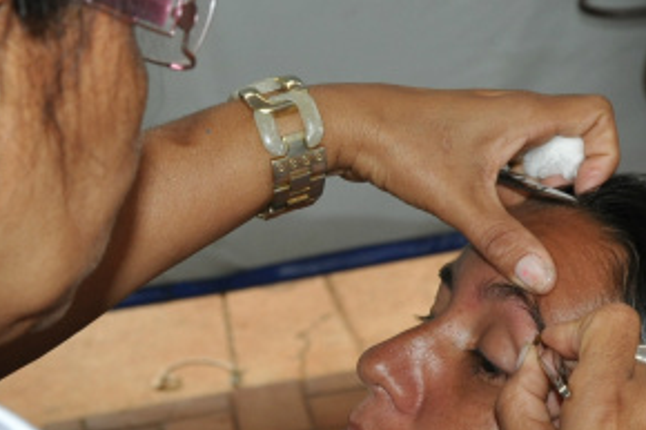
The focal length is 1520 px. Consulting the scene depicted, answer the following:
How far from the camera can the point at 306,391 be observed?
3.70m

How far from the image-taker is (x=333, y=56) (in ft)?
12.5

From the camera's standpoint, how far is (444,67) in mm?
3855

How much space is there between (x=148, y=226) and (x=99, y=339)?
2.38 metres

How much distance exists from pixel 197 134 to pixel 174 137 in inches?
1.1

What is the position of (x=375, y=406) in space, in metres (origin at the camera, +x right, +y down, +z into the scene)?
(0.06, 0.21, 1.71)

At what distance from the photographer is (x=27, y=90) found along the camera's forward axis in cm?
102

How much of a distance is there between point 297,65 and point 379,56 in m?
0.21

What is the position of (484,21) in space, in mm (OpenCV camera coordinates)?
(400, -482, 3823)

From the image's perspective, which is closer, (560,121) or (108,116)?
(108,116)

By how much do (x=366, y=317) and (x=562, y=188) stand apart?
87.4 inches

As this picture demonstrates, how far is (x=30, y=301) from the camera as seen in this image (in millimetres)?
1127

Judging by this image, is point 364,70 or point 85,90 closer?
point 85,90

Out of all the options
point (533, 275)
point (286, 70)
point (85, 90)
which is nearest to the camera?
point (85, 90)

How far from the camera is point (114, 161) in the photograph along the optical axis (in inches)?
44.2

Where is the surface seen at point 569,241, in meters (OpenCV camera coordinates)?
(0.27, 0.03, 1.72)

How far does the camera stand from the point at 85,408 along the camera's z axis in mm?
3749

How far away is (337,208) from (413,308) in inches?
13.4

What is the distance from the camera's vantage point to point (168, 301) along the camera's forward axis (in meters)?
4.17

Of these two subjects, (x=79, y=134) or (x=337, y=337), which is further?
(x=337, y=337)

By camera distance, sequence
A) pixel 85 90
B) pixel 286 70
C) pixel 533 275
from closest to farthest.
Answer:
pixel 85 90
pixel 533 275
pixel 286 70

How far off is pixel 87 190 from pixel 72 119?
0.24 ft

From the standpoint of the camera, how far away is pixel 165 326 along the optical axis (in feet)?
13.4
